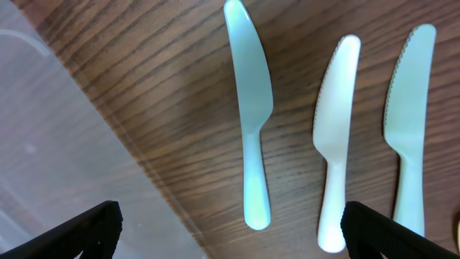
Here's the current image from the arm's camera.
If I rotate the picture 270 degrees clockwise, is the gripper above or below the white plastic utensil at (333, 111)?
1) below 2) above
1
Would the white plastic utensil at (333, 111) survive a crop that discards everything to the left of the gripper?
1) yes 2) no
1
When the gripper slides sideways to push the white knife at (405, 117), which side of the gripper trails, left or right, from the camera's view?
1) left 2) right
1
